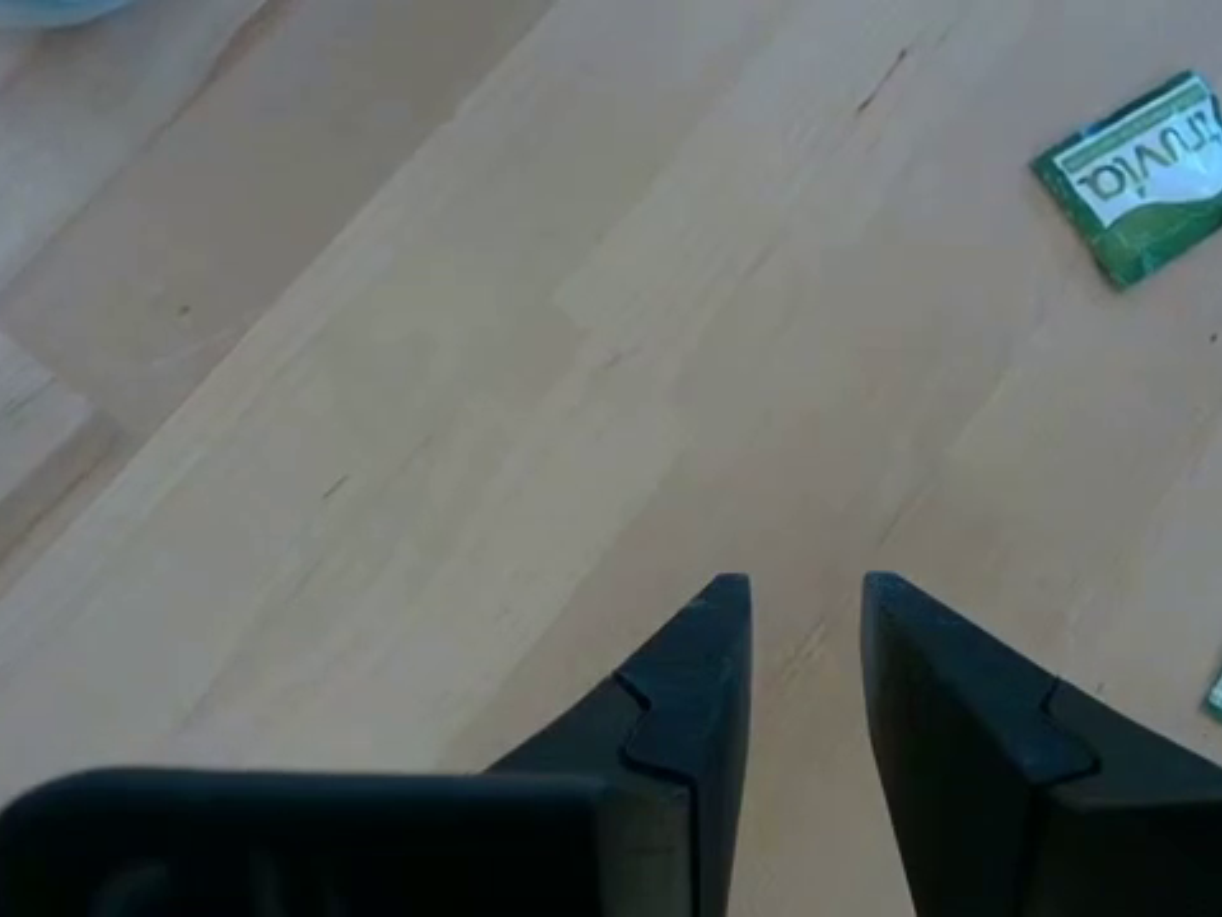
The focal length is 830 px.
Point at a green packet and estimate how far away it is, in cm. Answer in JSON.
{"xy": [1151, 177], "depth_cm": 20.1}
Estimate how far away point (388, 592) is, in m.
0.177
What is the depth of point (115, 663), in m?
0.171
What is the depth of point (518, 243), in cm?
19.0
